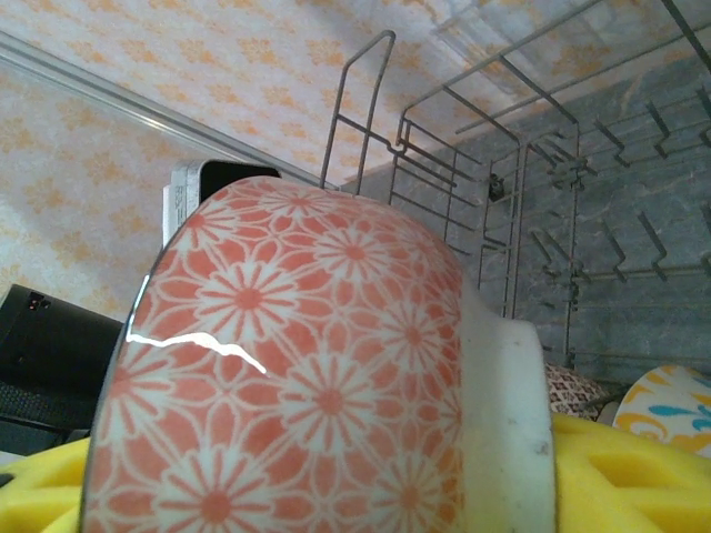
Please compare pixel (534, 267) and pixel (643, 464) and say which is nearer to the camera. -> pixel (643, 464)
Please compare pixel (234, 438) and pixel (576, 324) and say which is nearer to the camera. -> pixel (234, 438)
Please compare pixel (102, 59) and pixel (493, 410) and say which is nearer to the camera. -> pixel (493, 410)
